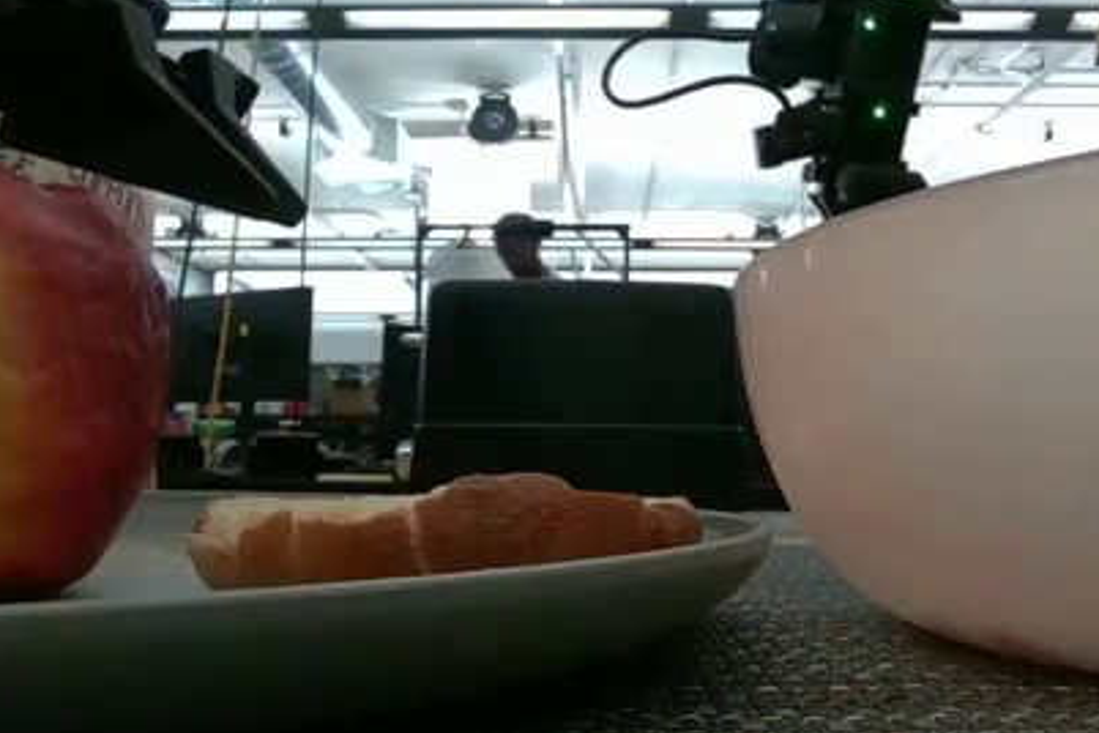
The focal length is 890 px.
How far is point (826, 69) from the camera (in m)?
0.69
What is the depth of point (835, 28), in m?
0.67
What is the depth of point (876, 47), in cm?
63.0
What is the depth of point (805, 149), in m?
0.65
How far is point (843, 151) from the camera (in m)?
0.65
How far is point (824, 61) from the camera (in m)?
0.69
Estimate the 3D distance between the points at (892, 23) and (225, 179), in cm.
50.1
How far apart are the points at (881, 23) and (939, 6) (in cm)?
3.9
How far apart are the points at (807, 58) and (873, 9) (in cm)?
6.2
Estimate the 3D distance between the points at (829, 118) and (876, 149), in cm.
4.0
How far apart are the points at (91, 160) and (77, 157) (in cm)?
0.4
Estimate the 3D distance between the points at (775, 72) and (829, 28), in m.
0.06
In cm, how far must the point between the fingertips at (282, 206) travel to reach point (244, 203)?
2.0
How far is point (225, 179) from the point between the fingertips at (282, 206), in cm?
2.5
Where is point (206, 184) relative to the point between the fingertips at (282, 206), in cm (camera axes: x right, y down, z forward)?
-1.8, -0.3, -2.2
